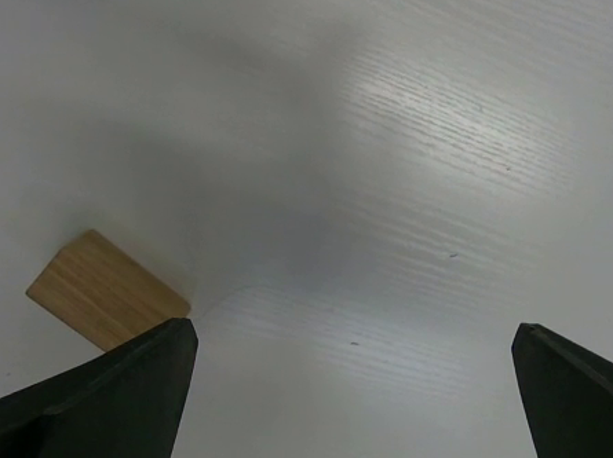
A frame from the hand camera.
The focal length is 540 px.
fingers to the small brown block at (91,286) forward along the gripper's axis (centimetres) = 6.1
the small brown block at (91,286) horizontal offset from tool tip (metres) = left 0.111
